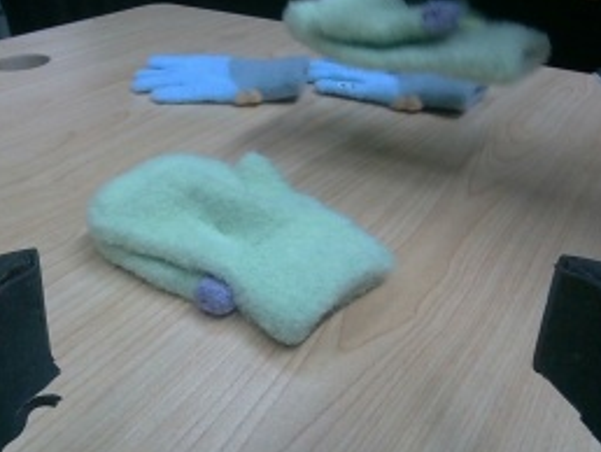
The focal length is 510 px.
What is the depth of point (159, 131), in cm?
31.8
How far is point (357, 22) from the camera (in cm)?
23.7
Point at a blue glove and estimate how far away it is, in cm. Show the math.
Pixel: (206, 78)
Edge pixels: (133, 80), (303, 80)
Apparent span = 303 - 133 = 170 px
Real span: about 12.7 cm
Depth = focal length * real span / apparent span = 510 * 12.7 / 170 = 38.1 cm
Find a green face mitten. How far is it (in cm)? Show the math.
Pixel: (201, 224)
Edge pixels: (121, 178), (357, 295)
Apparent span = sqrt((357 - 121)^2 + (295 - 178)^2) = 263 px
Real span: about 10.7 cm
Depth = focal length * real span / apparent span = 510 * 10.7 / 263 = 20.7 cm
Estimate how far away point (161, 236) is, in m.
0.193
